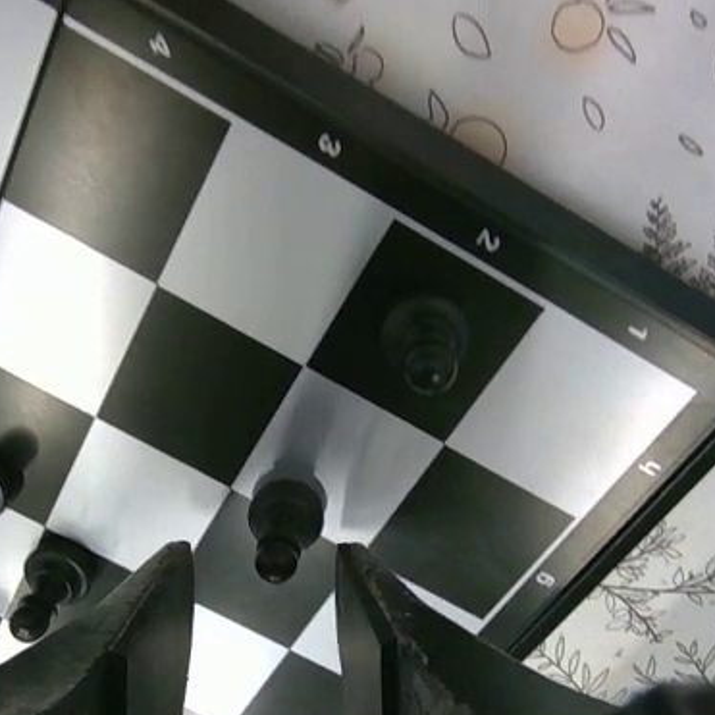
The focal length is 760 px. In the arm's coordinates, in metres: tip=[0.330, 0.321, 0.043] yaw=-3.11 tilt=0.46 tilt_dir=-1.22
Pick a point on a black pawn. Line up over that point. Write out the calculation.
Black pawn: at (288, 507)
Where the gripper would land: (258, 565)
Error right in the image ≈ 0.005 m
Error up in the image ≈ 0.010 m
Image right, in the arm's axes = (cos(yaw), sin(yaw)) = (cos(-3.11), sin(-3.11)) = (-1.000, -0.032)
Image up, in the arm's axes = (-sin(yaw), cos(yaw)) = (0.032, -1.000)
Move = error right × image right + error up × image up = 0.005 × (-1.000, -0.032) + 0.010 × (0.032, -1.000) = (-0.005, -0.010) m
Target = tip + move = (0.330, 0.321) + (-0.005, -0.010) = (0.325, 0.311) m
Distance to move = √((-0.005)² + (-0.010)²) = 0.011 m
Lined up before the move (within 0.02 m)? 0.011 < 0.02, so yes
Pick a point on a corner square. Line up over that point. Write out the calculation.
Corner square: at (120, 193)
Where the gripper would land: (258, 565)
Error right in the image ≈ -0.026 m
Error up in the image ≈ 0.068 m
Image right, in the arm's axes = (cos(yaw), sin(yaw)) = (cos(-3.11), sin(-3.11)) = (-1.000, -0.032)
Image up, in the arm's axes = (-sin(yaw), cos(yaw)) = (0.032, -1.000)
Move = error right × image right + error up × image up = -0.026 × (-1.000, -0.032) + 0.068 × (0.032, -1.000) = (0.028, -0.067) m
Target = tip + move = (0.330, 0.321) + (0.028, -0.067) = (0.358, 0.254) m
Distance to move = √(0.028² + (-0.067)²) = 0.073 m
Lined up before the move (within 0.02 m)? 0.073 ≥ 0.02, so no
